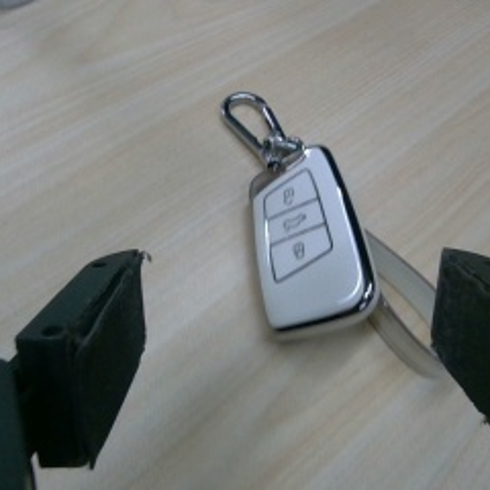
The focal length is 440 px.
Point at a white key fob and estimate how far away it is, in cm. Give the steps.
Location: (317, 270)
Edges: (254, 218), (348, 198)
Apparent span = √((348 − 254)² + (218 − 198)²) = 96 px
Actual span ≈ 3.5 cm
Distance = focal length × actual span ÷ apparent span = 440 × 3.5 ÷ 96 = 16.0 cm
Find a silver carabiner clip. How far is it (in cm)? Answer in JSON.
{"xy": [280, 148], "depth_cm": 18.7}
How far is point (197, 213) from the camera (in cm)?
17.8
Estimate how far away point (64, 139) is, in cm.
18.7
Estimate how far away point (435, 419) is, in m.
0.152
